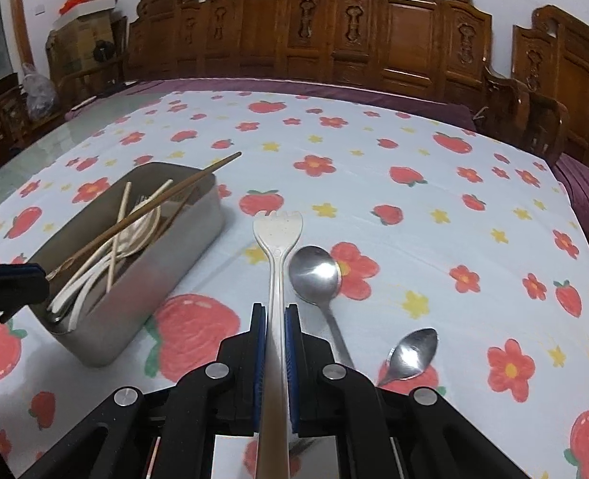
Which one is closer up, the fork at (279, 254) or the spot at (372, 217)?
The fork at (279, 254) is closer.
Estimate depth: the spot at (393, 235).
The spot at (393, 235) sits about 29.2 cm away.
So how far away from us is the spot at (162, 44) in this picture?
The spot at (162, 44) sits about 138.5 cm away.
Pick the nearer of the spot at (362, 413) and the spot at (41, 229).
I'd say the spot at (362, 413).
